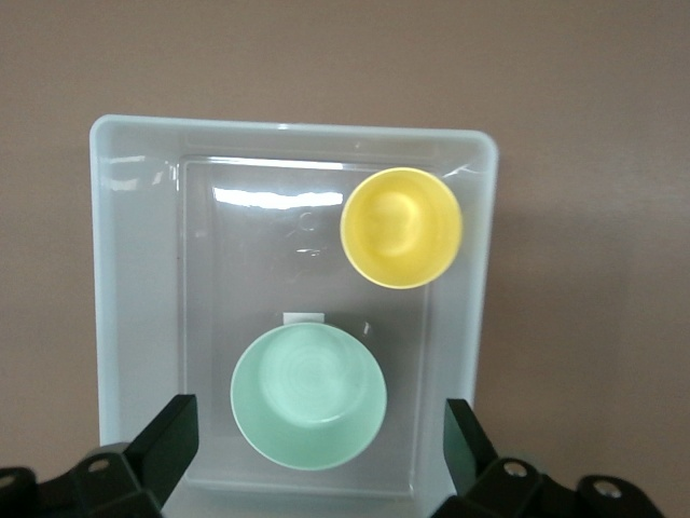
Planning a pinch grasp on the bowl near (309, 394): how wide is it? Report lengths in centimetres. Just the number.
12.1

Find a scale. Give the pixel, then the depth in centimetres.
Can't see any scale.

